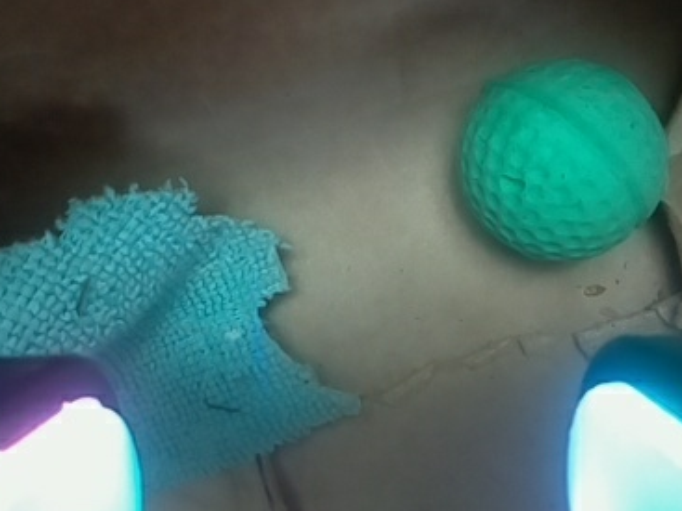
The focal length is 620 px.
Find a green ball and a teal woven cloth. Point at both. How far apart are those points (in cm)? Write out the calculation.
Green ball: at (565, 157), depth ≈ 10.8 cm
Teal woven cloth: at (136, 322), depth ≈ 11.8 cm
Offset across the image ≈ 8.5 cm
Depth offset = 11.8 − 10.8 = 1.0 cm
Straight-line distance = √(offset across the image² + depth offset²) = √(8.5² + 1.0²) = 8.6 cm
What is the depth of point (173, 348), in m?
0.129
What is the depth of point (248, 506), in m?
0.135
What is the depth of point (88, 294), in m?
0.104
